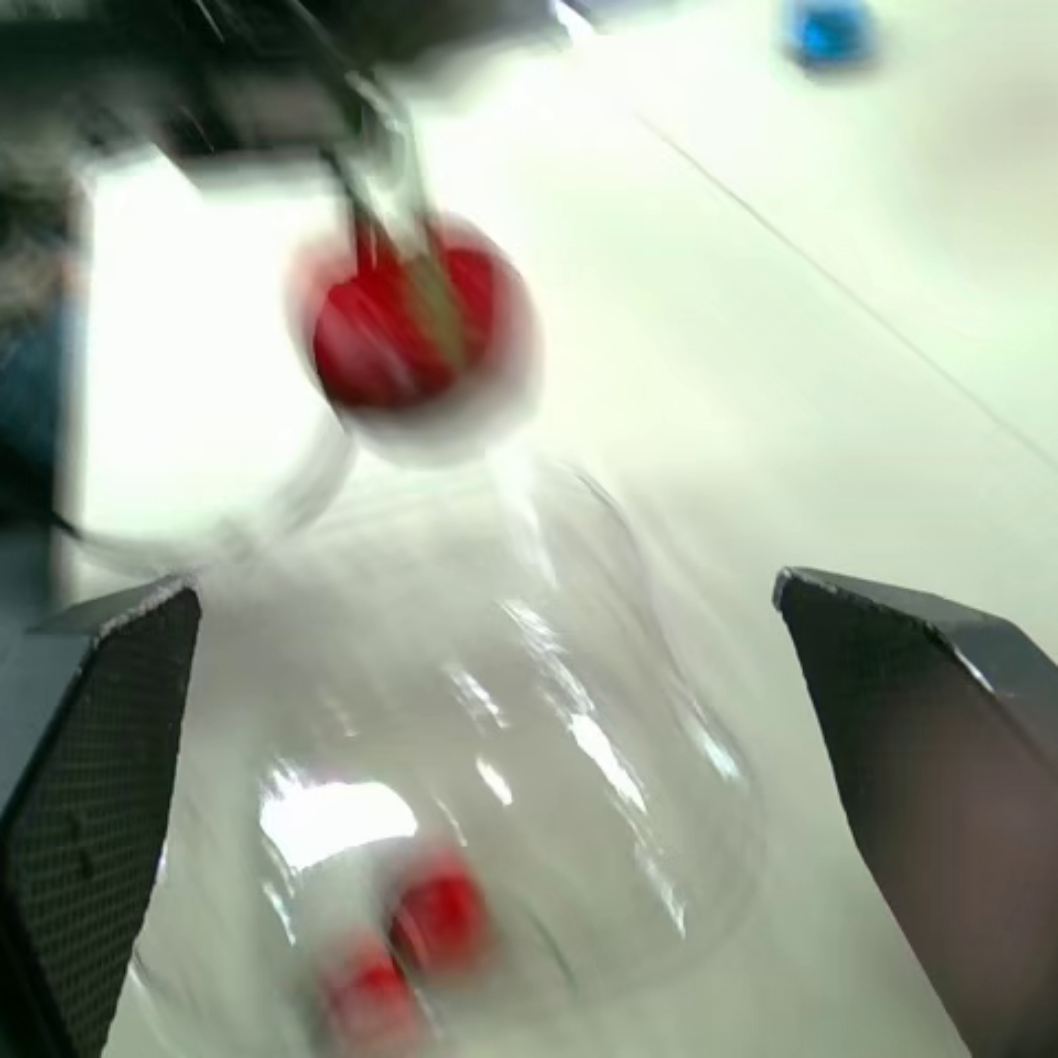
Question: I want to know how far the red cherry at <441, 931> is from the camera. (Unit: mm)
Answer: 237 mm

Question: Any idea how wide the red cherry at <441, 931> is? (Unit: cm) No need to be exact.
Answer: 3 cm

